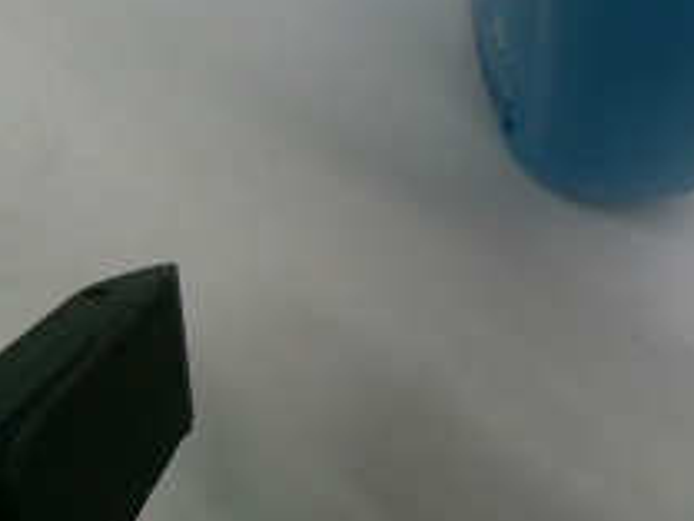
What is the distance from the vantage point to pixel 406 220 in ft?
0.445

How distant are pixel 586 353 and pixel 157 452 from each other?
73mm

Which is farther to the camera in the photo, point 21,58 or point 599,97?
point 21,58

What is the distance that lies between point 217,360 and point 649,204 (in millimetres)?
84

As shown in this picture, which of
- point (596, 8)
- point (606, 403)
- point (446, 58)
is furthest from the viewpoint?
point (446, 58)

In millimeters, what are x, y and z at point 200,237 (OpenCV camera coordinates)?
(-27, -5, 142)

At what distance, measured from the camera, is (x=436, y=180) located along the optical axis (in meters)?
0.136

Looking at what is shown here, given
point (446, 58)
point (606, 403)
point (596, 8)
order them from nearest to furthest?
point (596, 8), point (606, 403), point (446, 58)

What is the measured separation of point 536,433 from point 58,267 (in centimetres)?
9.6

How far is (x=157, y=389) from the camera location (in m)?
0.089

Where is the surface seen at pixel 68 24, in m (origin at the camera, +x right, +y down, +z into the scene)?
(-0.058, -0.050, 0.160)

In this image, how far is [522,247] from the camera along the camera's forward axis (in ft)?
0.427

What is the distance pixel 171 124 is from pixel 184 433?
0.074 meters

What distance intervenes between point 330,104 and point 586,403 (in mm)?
75

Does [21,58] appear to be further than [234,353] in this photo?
Yes

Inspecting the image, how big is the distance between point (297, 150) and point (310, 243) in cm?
1.9

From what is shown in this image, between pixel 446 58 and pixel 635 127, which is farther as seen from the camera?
pixel 446 58

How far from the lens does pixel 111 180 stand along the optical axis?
14.9 centimetres

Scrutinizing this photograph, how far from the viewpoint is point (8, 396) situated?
0.220ft

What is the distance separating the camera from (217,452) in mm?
132

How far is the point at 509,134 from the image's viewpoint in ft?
0.409

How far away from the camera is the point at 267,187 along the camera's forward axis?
5.61 inches

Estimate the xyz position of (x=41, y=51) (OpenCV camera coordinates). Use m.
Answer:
(-0.064, -0.044, 0.159)
